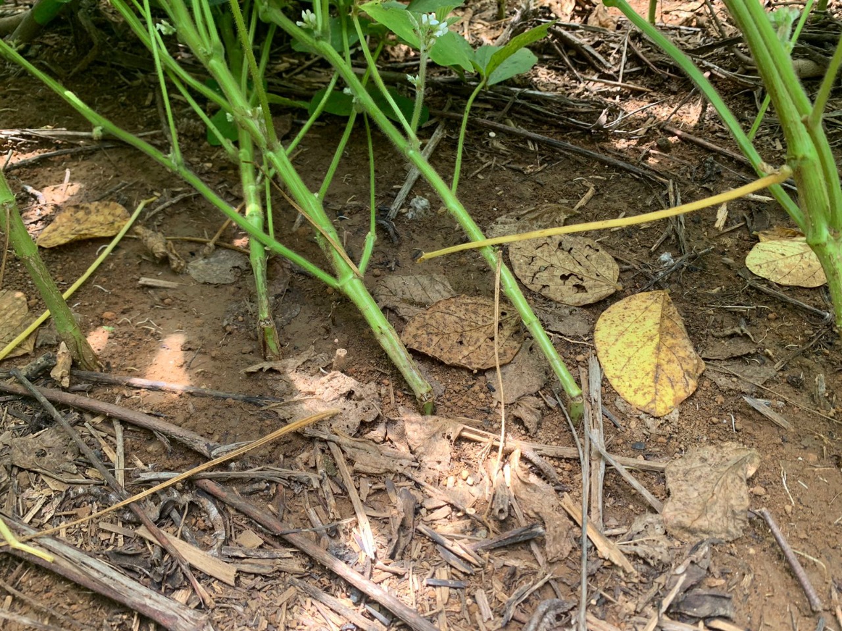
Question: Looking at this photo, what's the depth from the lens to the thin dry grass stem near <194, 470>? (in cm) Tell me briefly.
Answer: Looks like 49.1 centimeters.

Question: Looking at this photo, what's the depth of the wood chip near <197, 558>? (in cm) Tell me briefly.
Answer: Looks like 47.1 centimeters.

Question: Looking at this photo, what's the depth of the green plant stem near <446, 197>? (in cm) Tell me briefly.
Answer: Looks like 55.8 centimeters.

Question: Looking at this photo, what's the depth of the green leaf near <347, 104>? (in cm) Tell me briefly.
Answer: Looks like 70.9 centimeters.

